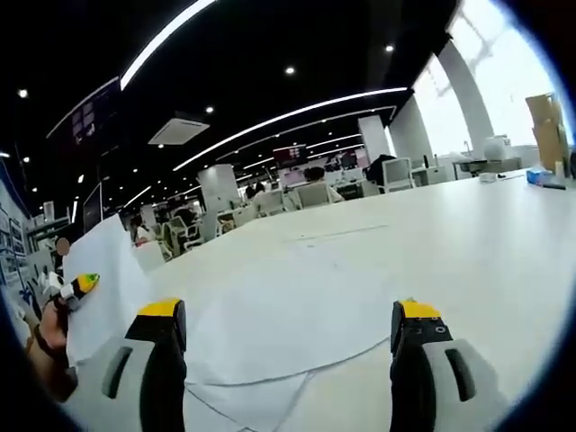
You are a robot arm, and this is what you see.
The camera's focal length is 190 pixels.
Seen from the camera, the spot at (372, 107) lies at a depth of 444 centimeters.
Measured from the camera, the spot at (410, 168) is 214 centimeters away.
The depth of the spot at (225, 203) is 510 centimeters.
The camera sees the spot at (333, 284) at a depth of 24 centimeters.
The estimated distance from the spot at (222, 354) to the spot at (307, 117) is 542 centimeters.
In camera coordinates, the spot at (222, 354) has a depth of 14 centimeters.
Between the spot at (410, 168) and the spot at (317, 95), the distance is 265 centimeters.
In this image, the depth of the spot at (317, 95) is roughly 350 centimeters.
